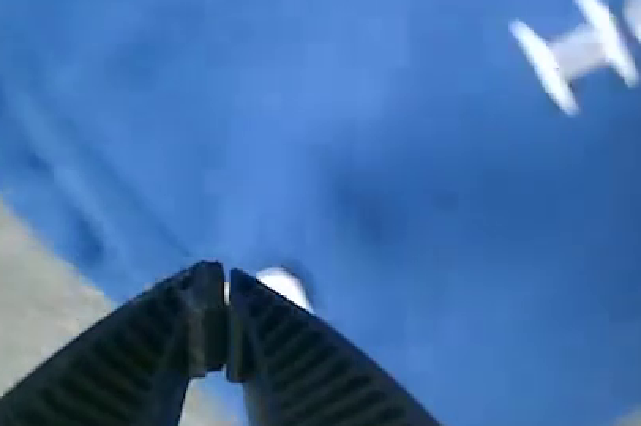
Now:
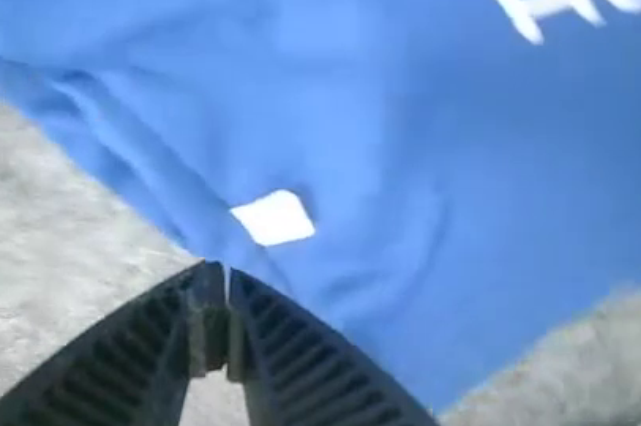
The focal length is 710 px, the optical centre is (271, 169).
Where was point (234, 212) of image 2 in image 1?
hidden
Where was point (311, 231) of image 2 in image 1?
hidden
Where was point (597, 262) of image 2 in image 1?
[620, 374]
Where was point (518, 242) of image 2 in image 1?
[536, 349]
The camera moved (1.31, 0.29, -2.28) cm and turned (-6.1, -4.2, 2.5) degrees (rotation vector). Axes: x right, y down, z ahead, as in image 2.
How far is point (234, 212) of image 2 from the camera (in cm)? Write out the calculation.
Match in image 1: hidden, so can't triangulate
Depth ~ 19.8 cm
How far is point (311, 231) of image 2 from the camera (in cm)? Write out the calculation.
Match in image 1: hidden, so can't triangulate
Depth ~ 20.5 cm
